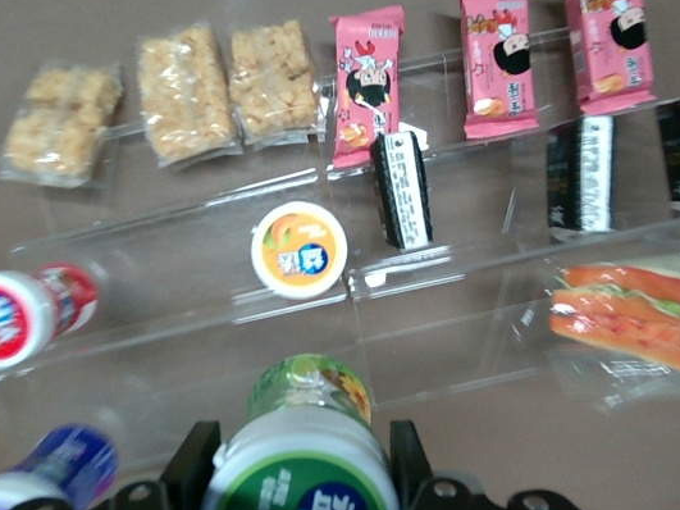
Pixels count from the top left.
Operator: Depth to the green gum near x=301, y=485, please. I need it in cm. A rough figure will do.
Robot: 13 cm.
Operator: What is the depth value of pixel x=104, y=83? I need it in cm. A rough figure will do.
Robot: 41 cm.
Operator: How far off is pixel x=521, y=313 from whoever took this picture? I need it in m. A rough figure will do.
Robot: 0.46 m.
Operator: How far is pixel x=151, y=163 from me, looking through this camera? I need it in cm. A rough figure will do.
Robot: 44 cm.
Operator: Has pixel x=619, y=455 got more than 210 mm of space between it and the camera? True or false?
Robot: True.
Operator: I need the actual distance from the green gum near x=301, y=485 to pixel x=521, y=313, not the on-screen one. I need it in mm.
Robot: 383 mm.
